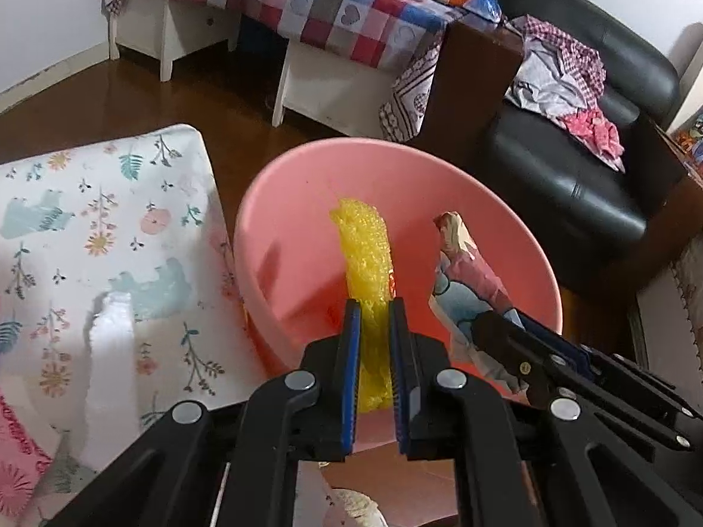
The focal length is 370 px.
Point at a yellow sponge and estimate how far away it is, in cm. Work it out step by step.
Pixel: (364, 236)
Endpoints: (355, 199), (385, 407)
Apparent size = √((385 − 355)² + (407 − 199)²) = 210 px
Physical size ≈ 7.9 cm
Distance from the camera = focal length × physical size / apparent size = 370 × 7.9 / 210 = 13.9 cm
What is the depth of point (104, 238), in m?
0.193
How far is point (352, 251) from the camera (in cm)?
13.0
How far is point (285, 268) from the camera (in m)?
0.290
